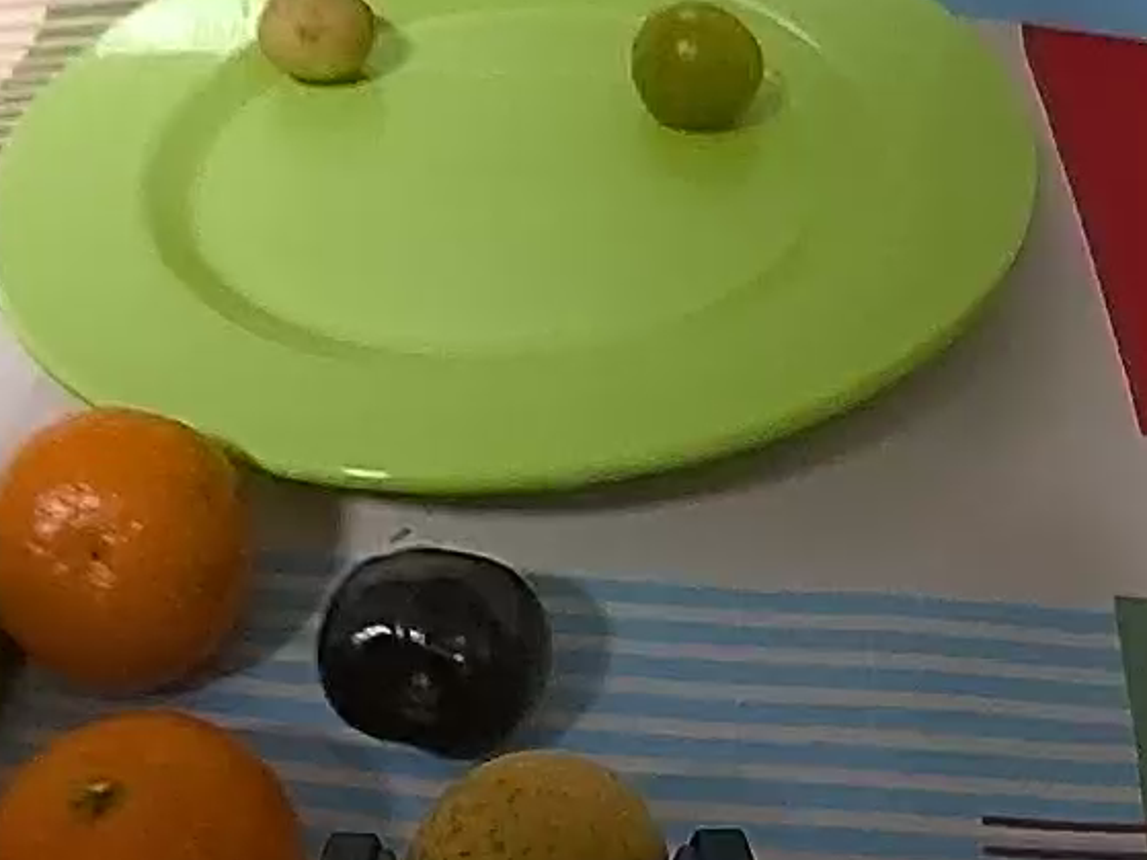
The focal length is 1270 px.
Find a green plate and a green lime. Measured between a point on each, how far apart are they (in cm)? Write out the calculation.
Green plate: at (452, 269), depth ≈ 24.2 cm
Green lime: at (692, 58), depth ≈ 25.5 cm
Offset in the image plane ≈ 7.0 cm
Depth offset = 25.5 - 24.2 = 1.3 cm
Distance = sqrt(offset in the image plane^2 + depth offset^2) = sqrt(7.0^2 + 1.3^2) = 7.1 cm
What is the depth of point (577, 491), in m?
0.21
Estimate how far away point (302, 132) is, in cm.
27.7
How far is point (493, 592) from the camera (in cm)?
16.7
